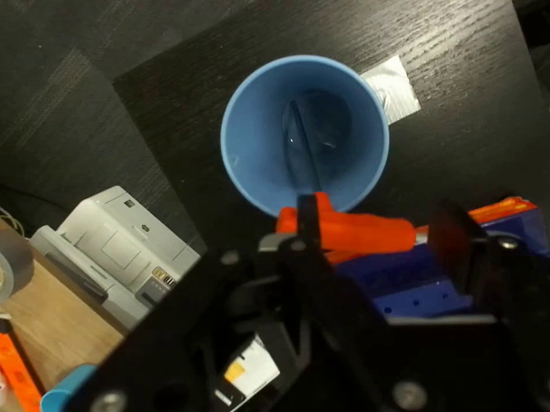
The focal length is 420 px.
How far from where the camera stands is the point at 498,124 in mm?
346

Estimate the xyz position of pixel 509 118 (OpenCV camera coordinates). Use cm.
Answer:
(20.0, -7.5, 34.3)

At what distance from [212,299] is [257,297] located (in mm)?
19

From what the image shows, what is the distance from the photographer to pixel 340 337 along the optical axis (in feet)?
0.262

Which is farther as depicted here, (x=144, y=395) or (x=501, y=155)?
(x=501, y=155)

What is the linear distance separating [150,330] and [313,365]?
0.115 feet

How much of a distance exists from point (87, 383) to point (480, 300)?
9.9 cm

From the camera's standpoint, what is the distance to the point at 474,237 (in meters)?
0.127

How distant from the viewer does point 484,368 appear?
0.078 m

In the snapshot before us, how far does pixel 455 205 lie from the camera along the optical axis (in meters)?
0.151

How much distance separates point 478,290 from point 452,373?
5.3 centimetres

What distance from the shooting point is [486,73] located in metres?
0.339

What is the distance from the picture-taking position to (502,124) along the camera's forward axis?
34.6 cm

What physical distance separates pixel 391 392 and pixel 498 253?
6.9cm

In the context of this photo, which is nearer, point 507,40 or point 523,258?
point 523,258

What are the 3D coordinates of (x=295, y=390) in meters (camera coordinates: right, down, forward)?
(0.004, 0.034, 0.077)

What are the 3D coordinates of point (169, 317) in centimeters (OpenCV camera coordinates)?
(-2.3, 2.5, 9.5)

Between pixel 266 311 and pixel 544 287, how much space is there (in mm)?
71

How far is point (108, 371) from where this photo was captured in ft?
0.266

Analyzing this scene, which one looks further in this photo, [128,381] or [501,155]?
[501,155]

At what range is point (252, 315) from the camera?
0.388 ft

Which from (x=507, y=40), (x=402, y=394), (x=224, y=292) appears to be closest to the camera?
(x=402, y=394)

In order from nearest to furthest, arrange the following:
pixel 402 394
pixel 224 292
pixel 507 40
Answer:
pixel 402 394 < pixel 224 292 < pixel 507 40
